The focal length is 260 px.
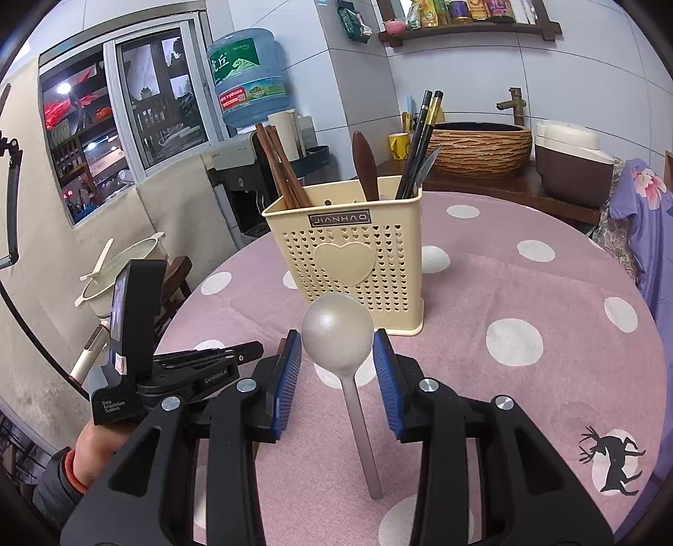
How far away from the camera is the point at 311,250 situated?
0.778ft

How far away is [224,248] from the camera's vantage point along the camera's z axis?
1070 mm

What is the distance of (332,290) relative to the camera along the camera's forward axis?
10.62 inches

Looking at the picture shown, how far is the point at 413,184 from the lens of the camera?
0.726 feet

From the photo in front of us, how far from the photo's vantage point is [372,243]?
213mm

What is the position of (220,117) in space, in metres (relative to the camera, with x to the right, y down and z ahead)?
(-0.513, -0.676, 0.907)

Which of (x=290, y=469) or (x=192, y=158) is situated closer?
(x=290, y=469)

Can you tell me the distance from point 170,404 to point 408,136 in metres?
1.095

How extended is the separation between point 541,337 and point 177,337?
500mm

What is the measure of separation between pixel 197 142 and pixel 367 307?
1073mm

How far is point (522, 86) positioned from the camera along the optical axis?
0.589 meters

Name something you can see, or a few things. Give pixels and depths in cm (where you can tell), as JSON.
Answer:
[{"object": "dark wooden handle", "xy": [365, 164], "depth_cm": 17.7}, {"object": "cream perforated utensil holder", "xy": [357, 256], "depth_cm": 22.5}, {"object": "silver spoon", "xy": [339, 336], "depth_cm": 12.3}, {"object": "rice cooker", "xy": [572, 159]}, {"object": "woven basket", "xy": [479, 147], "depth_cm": 54.4}]

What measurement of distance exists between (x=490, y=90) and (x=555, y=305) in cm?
93.5

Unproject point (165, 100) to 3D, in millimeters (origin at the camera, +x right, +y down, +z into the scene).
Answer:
(-742, -742, 748)

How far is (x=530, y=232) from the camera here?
0.370 meters

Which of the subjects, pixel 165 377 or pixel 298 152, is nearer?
pixel 165 377

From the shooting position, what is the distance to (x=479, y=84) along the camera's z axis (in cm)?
70.3

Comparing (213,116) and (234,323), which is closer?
(234,323)
